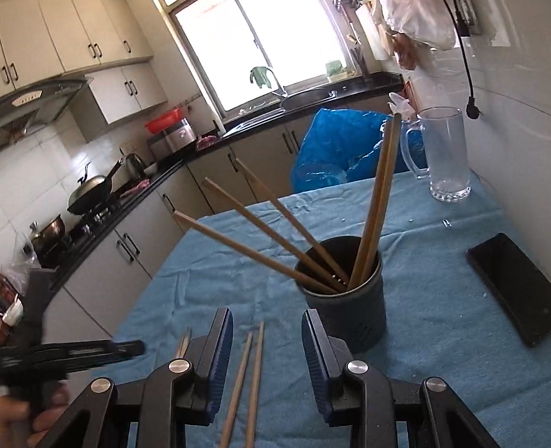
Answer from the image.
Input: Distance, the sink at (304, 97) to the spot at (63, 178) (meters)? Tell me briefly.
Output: Best guess: 1.61 m.
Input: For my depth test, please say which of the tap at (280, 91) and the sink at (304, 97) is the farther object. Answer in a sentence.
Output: The tap is the farther one.
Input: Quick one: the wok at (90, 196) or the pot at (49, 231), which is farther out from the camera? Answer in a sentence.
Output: The wok is more distant.
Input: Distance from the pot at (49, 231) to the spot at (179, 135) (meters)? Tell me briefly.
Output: Around 1.02 m, point to point.
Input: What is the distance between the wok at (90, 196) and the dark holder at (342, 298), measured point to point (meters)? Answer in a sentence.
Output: It comes to 1.44 m.
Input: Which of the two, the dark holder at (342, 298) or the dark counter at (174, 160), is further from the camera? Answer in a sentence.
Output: The dark counter is the farther one.
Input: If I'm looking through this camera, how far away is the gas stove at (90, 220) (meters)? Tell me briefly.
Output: 1.14 m or so.
